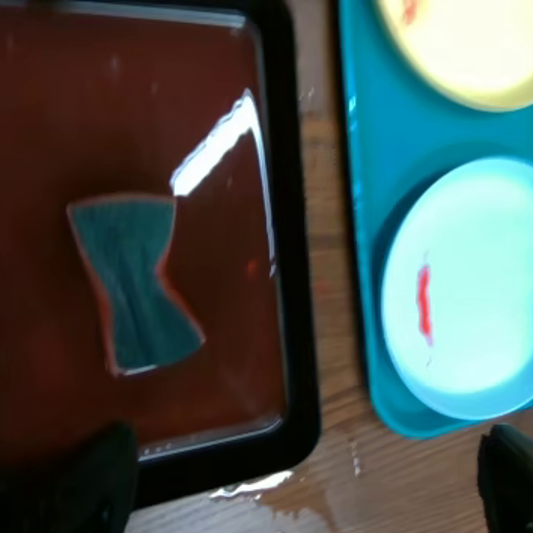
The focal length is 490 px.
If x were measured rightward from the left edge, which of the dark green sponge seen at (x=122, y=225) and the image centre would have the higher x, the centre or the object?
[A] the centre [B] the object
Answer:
A
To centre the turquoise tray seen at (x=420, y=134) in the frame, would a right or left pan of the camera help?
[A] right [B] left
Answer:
A
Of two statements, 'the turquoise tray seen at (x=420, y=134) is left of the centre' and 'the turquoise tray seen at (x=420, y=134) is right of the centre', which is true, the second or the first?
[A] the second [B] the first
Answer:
A
